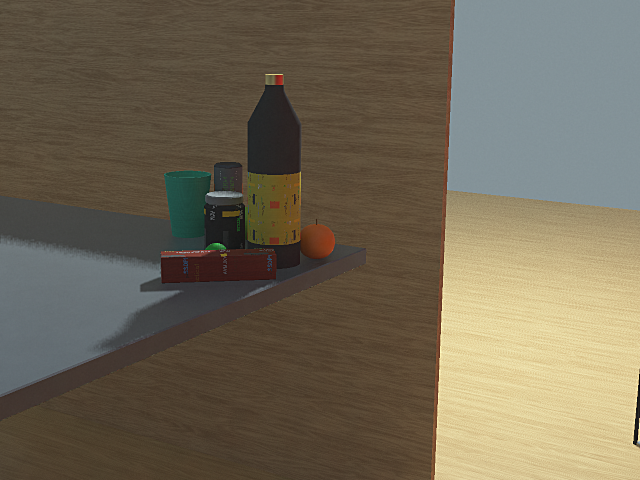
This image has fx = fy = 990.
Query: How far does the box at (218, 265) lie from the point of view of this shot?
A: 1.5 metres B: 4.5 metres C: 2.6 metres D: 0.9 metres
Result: A
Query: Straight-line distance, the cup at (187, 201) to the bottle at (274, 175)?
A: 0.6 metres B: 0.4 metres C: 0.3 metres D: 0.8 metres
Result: C
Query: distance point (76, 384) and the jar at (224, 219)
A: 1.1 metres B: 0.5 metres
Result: B
